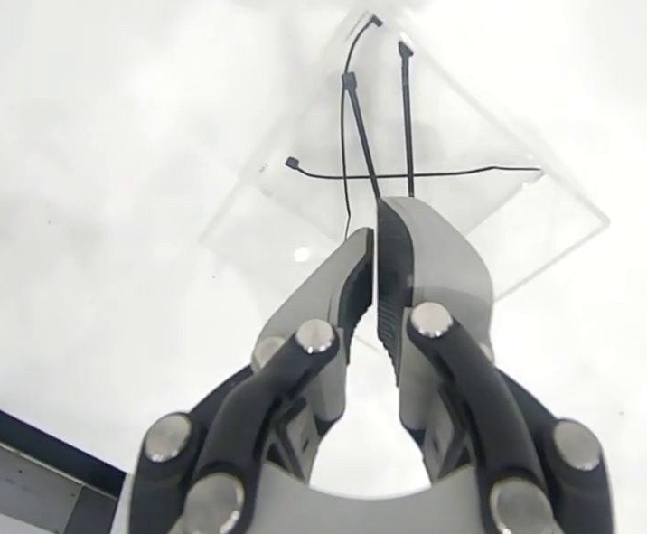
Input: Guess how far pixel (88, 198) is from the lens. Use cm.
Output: Somewhere near 19.1 cm.
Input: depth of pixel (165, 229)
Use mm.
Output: About 194 mm from the camera.
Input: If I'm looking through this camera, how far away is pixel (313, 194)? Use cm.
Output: The depth is 16.7 cm.
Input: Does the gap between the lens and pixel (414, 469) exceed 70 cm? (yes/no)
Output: no
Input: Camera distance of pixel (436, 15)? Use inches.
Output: I'd say 4.6 in.
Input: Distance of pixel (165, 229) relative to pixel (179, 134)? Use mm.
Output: Close to 49 mm.
